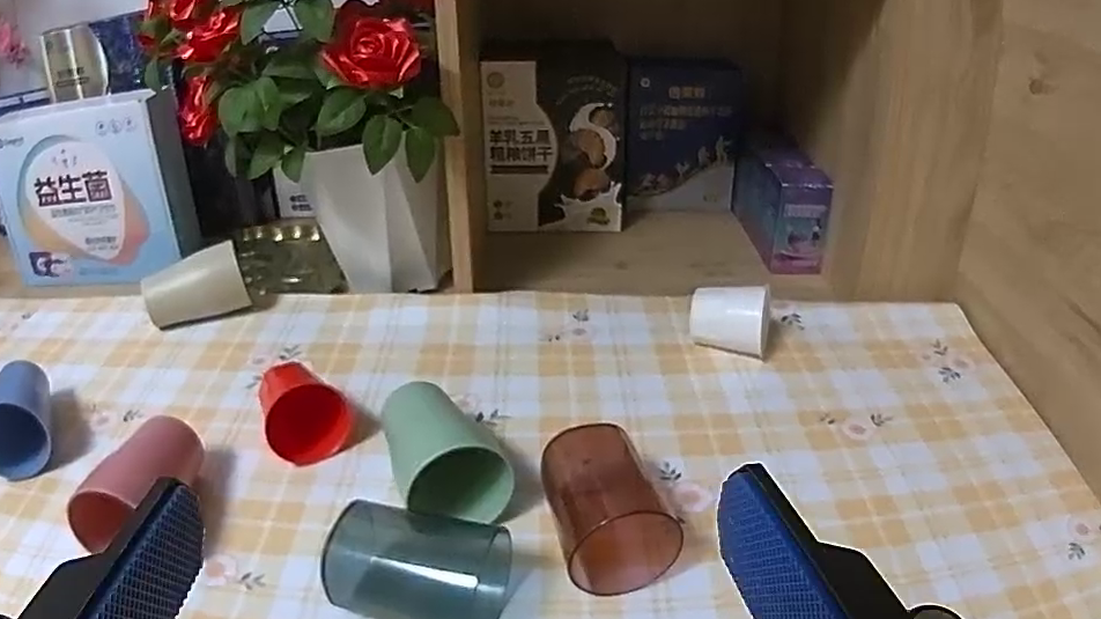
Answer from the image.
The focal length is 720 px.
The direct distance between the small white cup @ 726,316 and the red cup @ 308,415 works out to 35.2 cm.
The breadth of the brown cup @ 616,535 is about 5.8 cm.
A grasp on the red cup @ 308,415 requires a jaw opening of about 6.4 cm.
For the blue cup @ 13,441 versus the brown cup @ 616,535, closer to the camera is the brown cup.
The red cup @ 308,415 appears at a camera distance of 51.9 cm.
